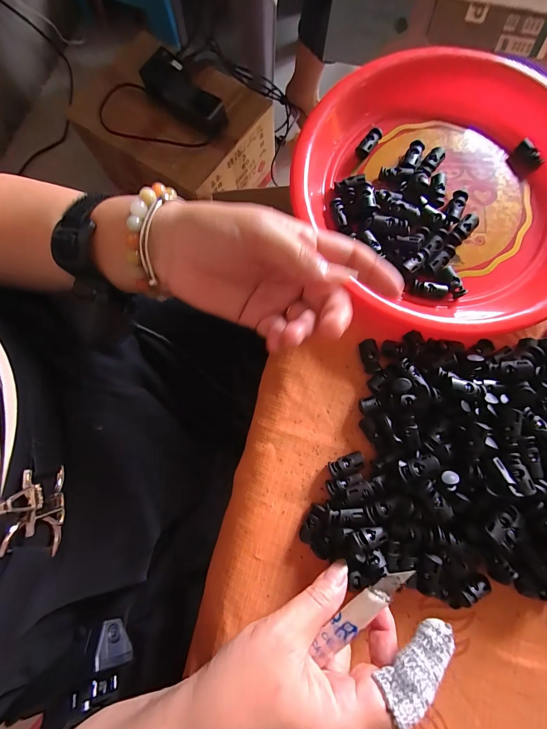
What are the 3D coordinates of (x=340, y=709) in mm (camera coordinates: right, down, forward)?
(33, 172, 153)

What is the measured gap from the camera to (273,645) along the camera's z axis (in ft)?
0.550

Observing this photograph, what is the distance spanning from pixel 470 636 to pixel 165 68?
95.0 centimetres

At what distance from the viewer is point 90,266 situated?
209 millimetres

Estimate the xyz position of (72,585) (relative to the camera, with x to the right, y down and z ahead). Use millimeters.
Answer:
(-145, 159, 222)

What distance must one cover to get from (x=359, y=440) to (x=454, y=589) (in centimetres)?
11.5

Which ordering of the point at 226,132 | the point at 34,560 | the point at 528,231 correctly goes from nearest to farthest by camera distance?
the point at 34,560
the point at 528,231
the point at 226,132

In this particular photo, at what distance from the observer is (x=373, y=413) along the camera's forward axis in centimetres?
23.9

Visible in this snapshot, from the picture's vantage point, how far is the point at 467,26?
1.367ft

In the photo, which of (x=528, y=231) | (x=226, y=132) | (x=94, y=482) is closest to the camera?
(x=94, y=482)

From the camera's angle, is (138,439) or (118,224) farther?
(138,439)

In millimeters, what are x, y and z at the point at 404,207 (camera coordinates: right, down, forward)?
(108, -130, 255)

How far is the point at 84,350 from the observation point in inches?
10.49

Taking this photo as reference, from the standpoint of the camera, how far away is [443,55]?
27.4cm

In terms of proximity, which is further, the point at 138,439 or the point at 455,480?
the point at 138,439

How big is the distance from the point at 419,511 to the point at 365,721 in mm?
110

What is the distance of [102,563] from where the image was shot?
23.1cm

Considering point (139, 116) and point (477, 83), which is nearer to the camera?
point (477, 83)

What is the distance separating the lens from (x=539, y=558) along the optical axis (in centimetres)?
20.7

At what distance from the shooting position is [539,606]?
0.220 meters

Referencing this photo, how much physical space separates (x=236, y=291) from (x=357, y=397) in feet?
0.421

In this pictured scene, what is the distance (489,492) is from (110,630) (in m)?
0.286

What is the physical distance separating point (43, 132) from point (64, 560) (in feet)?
3.811
